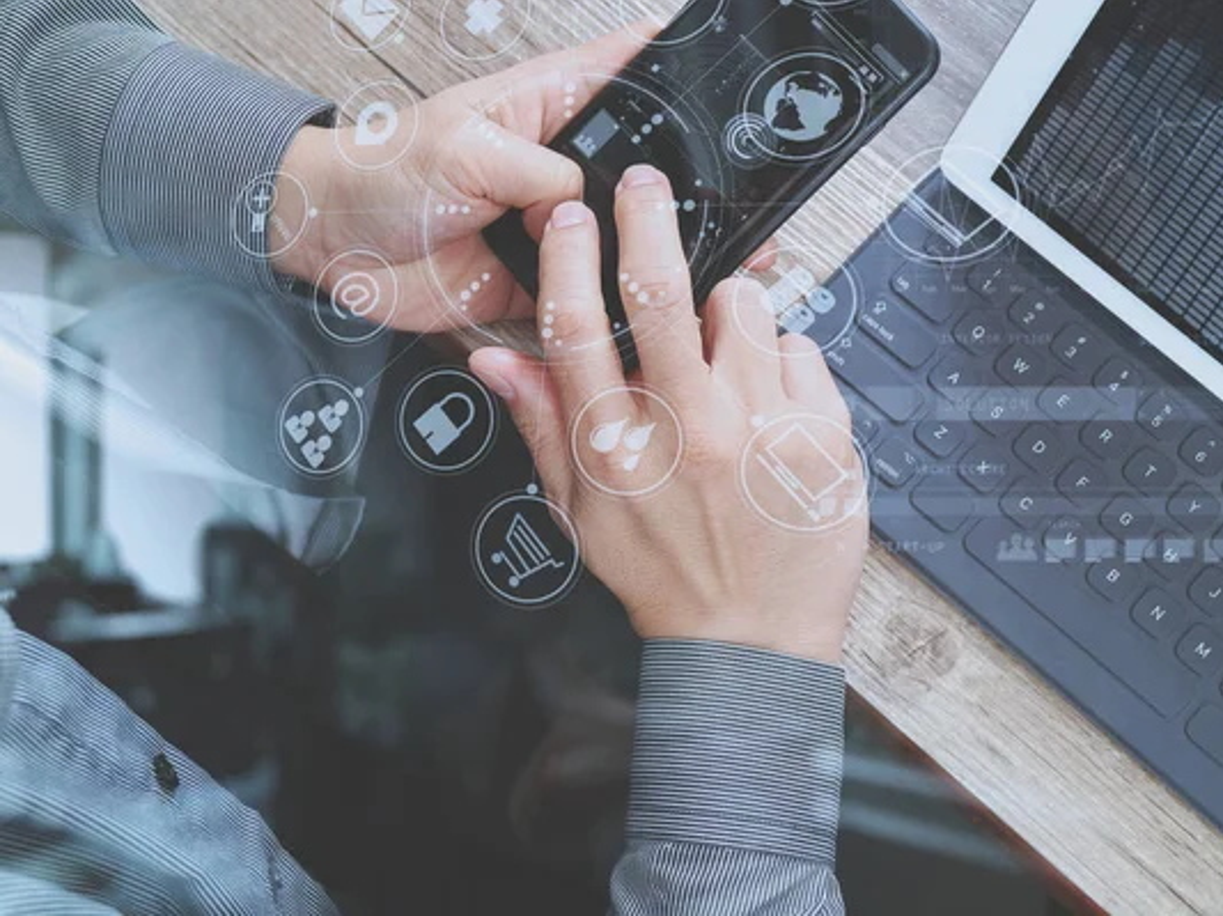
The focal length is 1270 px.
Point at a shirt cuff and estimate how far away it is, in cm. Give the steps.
Pixel: (198, 164)
Opposite edges: (175, 269), (221, 60)
Span in pixels = √((221 − 175)² + (269 − 60)²) = 214 px
Physical span ≈ 7.0 cm
Distance = focal length × physical span / span in pixels = 1270 × 7.0 / 214 = 41.5 cm
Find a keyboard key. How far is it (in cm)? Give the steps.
Pixel: (1084, 623)
Opposite edges: (971, 531), (1185, 705)
Span in pixels = √((1185 − 971)² + (705 − 531)²) = 276 px
Physical span ≈ 8.3 cm
Distance = focal length × physical span / span in pixels = 1270 × 8.3 / 276 = 38.2 cm
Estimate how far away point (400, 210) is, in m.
0.41
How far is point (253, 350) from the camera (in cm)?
43.9
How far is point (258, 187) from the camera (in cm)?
41.5
